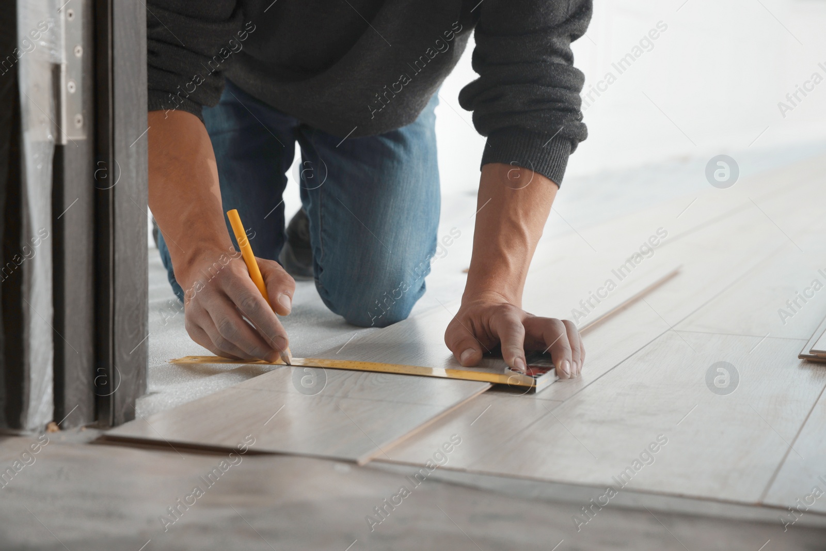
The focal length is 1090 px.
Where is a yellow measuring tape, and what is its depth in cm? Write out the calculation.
Pixel: (382, 368)
Endpoints: (169, 361), (534, 378)
Apparent span = sqrt((534 - 169)^2 + (378 - 361)^2) = 365 px
Actual span ≈ 34.1 cm
Depth = focal length * actual span / apparent span = 1090 * 34.1 / 365 = 101.8 cm
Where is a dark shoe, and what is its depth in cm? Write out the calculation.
Pixel: (297, 248)
Endpoints: (297, 278), (298, 210)
Apparent span = sqrt((298 - 297)^2 + (278 - 210)^2) = 68 px
Actual span ≈ 10.4 cm
Depth = focal length * actual span / apparent span = 1090 * 10.4 / 68 = 166.7 cm
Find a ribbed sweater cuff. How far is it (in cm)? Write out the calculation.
Pixel: (528, 152)
Endpoints: (487, 143), (567, 159)
Apparent span = sqrt((567 - 487)^2 + (159 - 143)^2) = 82 px
Actual span ≈ 8.5 cm
Depth = focal length * actual span / apparent span = 1090 * 8.5 / 82 = 113.0 cm
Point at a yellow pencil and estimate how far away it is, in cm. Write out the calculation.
Pixel: (253, 265)
Endpoints: (231, 210), (289, 364)
Apparent span = sqrt((289 - 231)^2 + (364 - 210)^2) = 165 px
Actual span ≈ 15.2 cm
Depth = focal length * actual span / apparent span = 1090 * 15.2 / 165 = 100.4 cm
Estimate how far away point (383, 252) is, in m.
1.44
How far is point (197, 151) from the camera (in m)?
1.10
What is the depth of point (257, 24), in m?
1.31
